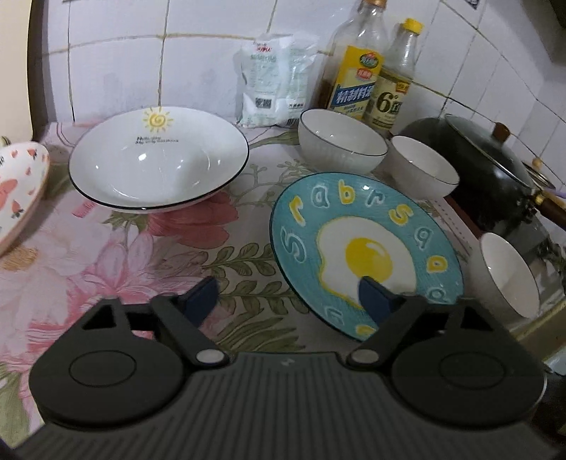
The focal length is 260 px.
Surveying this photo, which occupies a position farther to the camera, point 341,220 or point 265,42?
point 265,42

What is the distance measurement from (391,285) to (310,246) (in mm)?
86

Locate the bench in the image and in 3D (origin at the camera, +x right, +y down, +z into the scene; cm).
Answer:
(116, 255), at (-14.1, 3.1, 18.7)

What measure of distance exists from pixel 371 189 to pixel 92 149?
12.86 inches

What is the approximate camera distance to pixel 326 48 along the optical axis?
0.363m

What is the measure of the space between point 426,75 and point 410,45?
5.08 inches

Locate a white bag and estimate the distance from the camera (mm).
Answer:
[275, 78], 342 mm

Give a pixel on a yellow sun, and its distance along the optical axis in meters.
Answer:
[158,121], 0.312 meters

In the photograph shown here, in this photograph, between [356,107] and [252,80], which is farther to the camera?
[356,107]

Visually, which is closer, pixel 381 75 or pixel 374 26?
pixel 374 26

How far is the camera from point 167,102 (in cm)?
35.1

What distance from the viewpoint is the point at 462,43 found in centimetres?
39.1

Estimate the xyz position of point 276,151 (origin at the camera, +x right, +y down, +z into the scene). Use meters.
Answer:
(-0.012, -0.089, 0.345)

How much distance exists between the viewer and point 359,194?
0.961ft

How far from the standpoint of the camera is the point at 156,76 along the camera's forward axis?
31.6 centimetres

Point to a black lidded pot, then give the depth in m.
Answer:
[477,159], 0.359 m

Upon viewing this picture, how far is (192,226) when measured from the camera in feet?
0.751

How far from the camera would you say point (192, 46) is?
0.991 feet

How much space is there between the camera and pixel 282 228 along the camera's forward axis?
22.3 cm

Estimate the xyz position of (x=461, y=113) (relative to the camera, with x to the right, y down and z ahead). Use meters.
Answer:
(0.473, -0.283, 0.553)

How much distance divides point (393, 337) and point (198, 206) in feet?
0.721
